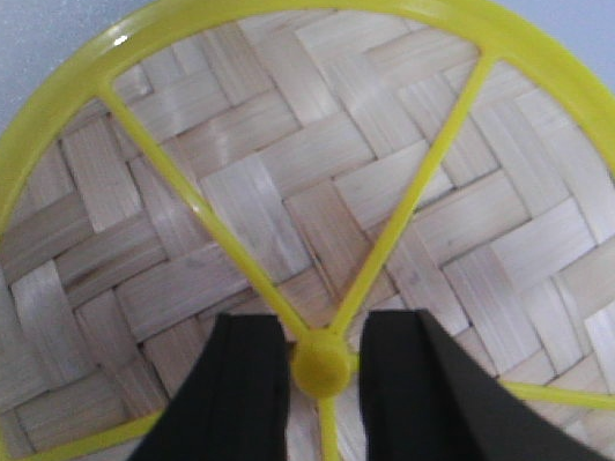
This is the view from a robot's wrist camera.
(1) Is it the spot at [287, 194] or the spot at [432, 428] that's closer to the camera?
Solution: the spot at [432, 428]
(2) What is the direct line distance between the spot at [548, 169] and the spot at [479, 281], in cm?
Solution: 3.8 cm
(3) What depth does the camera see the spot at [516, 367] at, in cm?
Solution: 15.6 cm
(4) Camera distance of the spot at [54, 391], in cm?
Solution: 16.1 cm
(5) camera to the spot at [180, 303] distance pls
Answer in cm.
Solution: 15.1 cm
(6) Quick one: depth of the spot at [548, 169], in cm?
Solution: 16.0 cm
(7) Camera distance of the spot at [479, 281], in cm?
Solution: 15.3 cm
